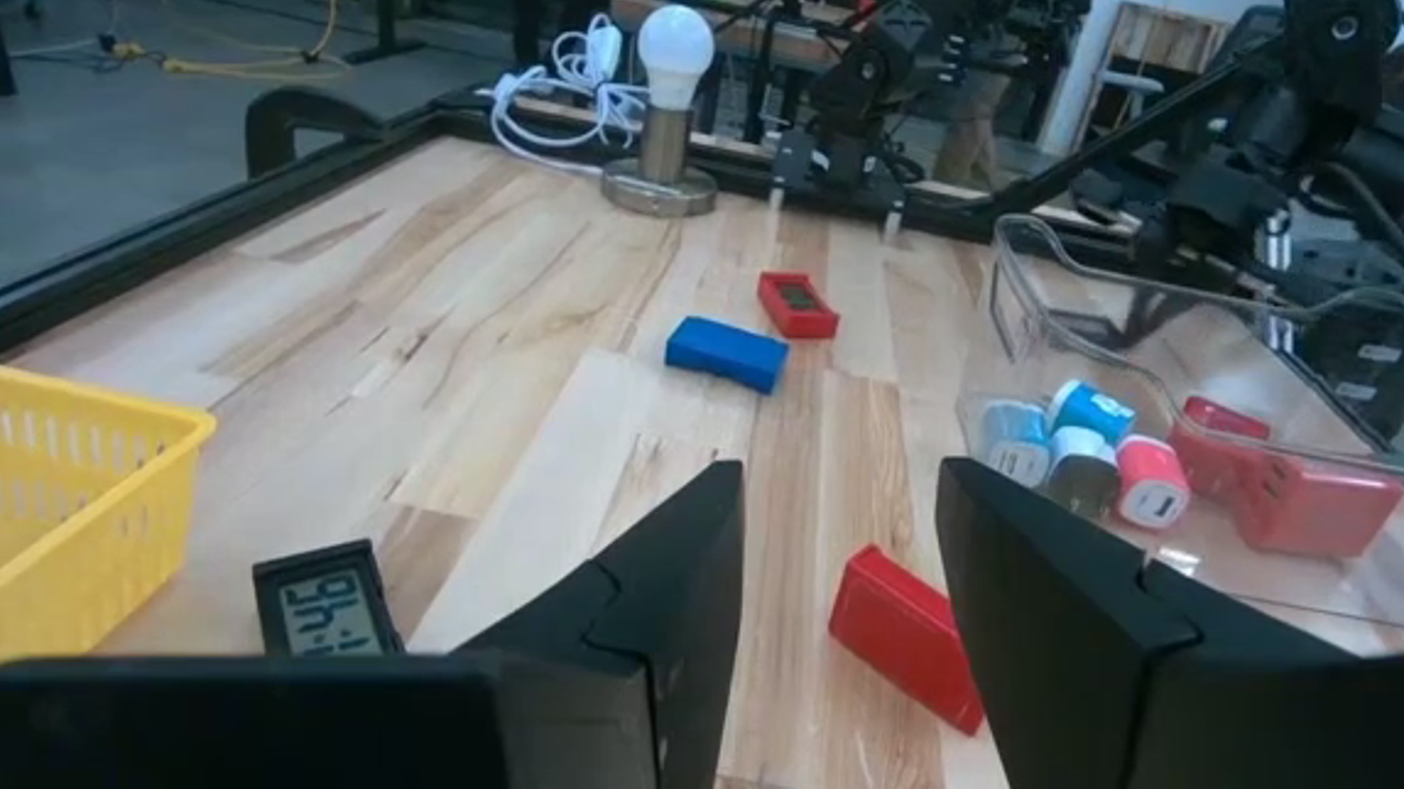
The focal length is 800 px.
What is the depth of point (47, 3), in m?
3.903
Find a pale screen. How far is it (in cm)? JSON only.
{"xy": [327, 606], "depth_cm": 24.7}
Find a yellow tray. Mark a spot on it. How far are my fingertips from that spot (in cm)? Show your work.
Where the fingertips would meet: pixel (853, 493), depth ~ 11.0 cm
Yellow tray: pixel (62, 483), depth ~ 25.1 cm
Ahead = object depth - fingertip depth = 25.1 - 11.0 = 14.1 cm
Right of the fingertips ~ -23.9 cm
Down from the fingertips ~ 2.2 cm
Total distance = sqrt(ahead**2 + right**2 + down**2) = sqrt(14.1**2 + (-23.9)**2 + 2.2**2) = 27.8 cm
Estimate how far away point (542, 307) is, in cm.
47.2
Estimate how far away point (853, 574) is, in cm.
27.9
